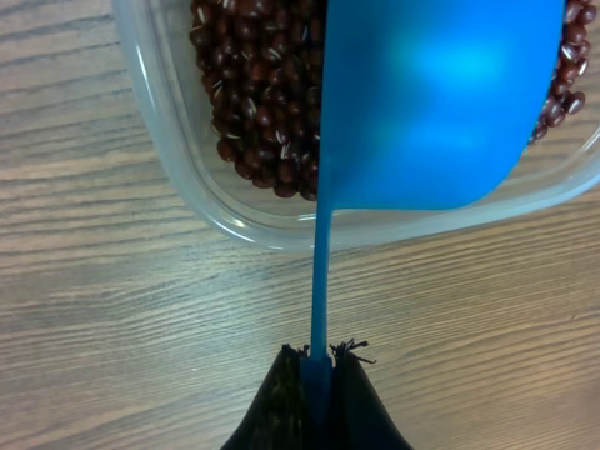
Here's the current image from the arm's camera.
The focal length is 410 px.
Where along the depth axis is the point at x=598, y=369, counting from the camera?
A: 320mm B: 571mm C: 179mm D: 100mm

A: 320mm

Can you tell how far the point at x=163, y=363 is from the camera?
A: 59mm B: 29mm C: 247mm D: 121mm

C: 247mm

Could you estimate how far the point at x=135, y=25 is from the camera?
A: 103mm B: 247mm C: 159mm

C: 159mm

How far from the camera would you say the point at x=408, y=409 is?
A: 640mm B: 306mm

B: 306mm

